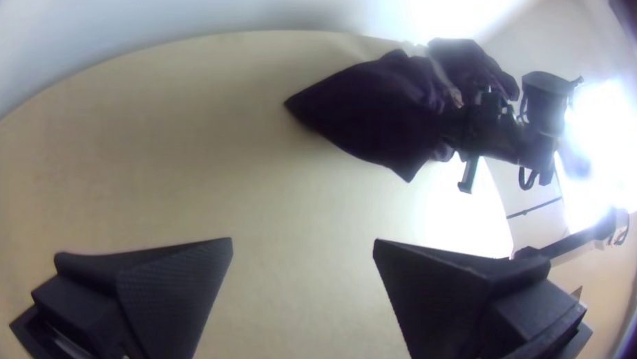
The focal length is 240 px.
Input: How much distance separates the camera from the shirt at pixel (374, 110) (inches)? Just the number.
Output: 12.7
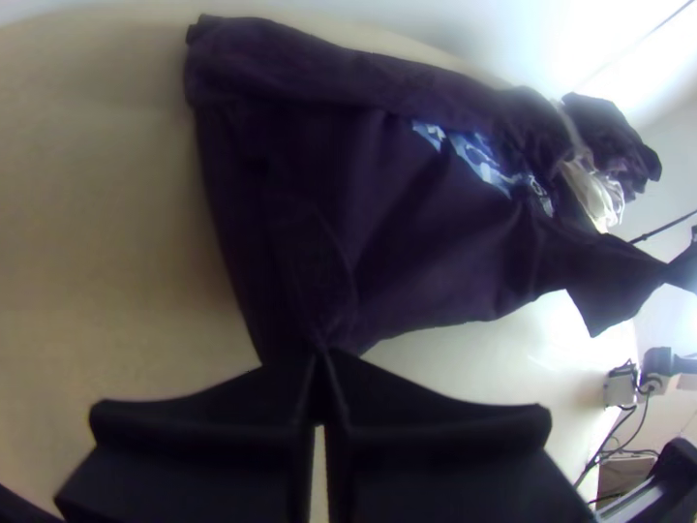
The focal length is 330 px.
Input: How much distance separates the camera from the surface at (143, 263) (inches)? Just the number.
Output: 7.6
